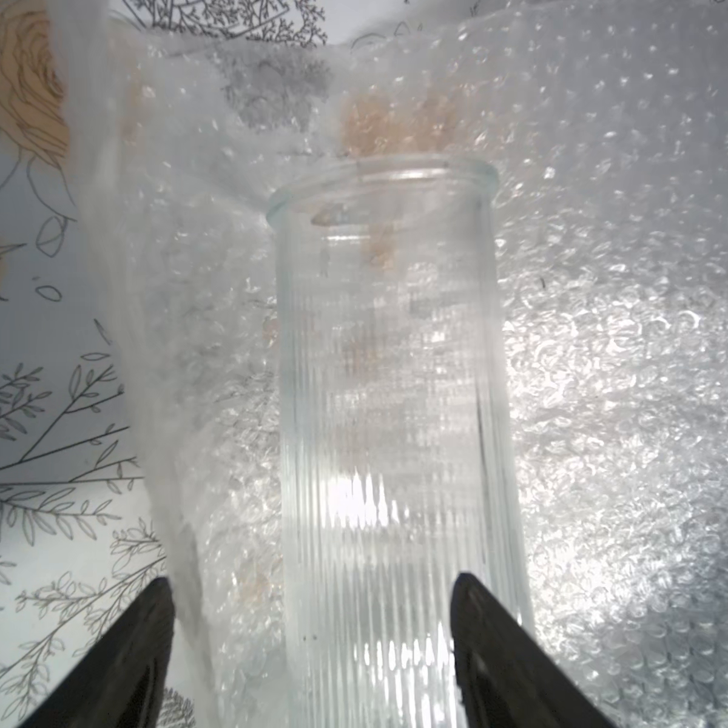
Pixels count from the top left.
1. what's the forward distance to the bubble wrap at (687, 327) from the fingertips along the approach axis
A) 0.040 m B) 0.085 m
B) 0.085 m
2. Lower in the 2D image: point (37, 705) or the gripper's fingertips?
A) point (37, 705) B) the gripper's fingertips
A) point (37, 705)
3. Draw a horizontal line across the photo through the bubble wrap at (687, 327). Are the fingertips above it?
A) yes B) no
B) no
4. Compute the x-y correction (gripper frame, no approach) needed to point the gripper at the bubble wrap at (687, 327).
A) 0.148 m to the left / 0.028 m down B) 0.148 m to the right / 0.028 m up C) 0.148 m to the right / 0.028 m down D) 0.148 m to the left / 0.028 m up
B) 0.148 m to the right / 0.028 m up
